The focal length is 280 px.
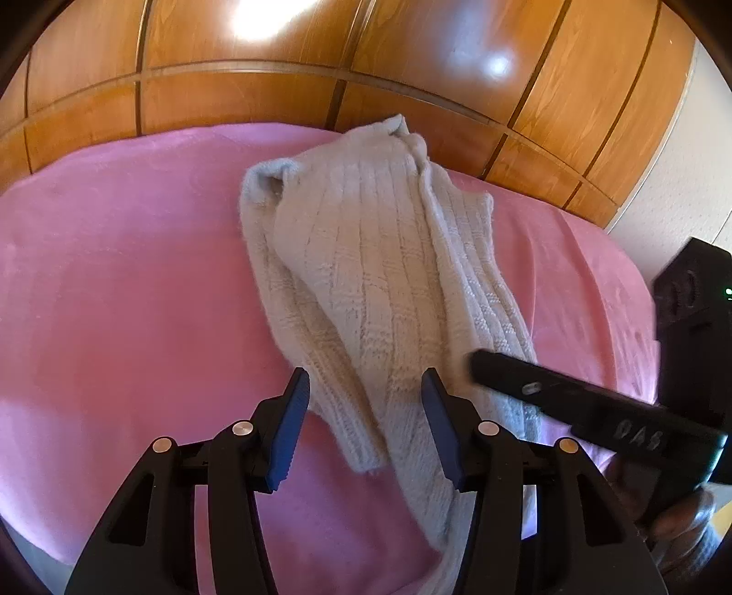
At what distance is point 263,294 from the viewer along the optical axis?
16.7 cm

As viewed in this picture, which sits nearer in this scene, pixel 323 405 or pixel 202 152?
pixel 323 405

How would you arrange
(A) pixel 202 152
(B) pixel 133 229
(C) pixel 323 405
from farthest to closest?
1. (A) pixel 202 152
2. (B) pixel 133 229
3. (C) pixel 323 405

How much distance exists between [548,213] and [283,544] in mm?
586

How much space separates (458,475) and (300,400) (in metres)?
0.066

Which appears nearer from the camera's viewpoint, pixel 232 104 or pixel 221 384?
pixel 221 384

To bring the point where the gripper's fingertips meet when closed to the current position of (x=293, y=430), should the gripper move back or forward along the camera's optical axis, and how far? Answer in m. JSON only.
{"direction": "back", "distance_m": 0.037}

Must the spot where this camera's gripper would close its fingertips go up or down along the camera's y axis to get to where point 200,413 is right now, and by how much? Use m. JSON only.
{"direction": "down", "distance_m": 0.027}

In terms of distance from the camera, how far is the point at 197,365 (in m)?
0.152

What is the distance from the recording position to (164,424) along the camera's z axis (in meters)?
0.122

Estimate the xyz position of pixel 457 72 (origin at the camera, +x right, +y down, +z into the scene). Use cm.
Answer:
(13.0, -33.7, 28.8)

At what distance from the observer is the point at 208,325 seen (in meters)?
0.169

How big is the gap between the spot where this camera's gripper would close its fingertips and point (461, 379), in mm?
49

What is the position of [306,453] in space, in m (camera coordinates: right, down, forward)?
(-0.033, 0.081, 0.139)

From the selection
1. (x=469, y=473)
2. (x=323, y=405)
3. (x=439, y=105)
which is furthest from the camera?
(x=439, y=105)

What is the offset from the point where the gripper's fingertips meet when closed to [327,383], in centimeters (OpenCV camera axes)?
(-2.0, 0.3, 0.6)

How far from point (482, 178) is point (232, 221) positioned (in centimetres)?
44.3

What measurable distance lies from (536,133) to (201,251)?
55.1cm

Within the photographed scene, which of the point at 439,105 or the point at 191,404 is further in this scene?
the point at 439,105

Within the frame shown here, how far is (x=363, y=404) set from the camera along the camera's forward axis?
0.445ft

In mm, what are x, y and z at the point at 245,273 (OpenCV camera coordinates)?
(-92, -26, 201)

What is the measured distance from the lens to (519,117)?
35.2 cm

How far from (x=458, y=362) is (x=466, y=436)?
6.4 cm

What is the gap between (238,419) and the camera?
0.461 ft

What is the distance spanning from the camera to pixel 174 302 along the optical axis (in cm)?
17.0

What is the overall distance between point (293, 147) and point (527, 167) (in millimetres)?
438

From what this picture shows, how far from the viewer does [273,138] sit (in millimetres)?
300
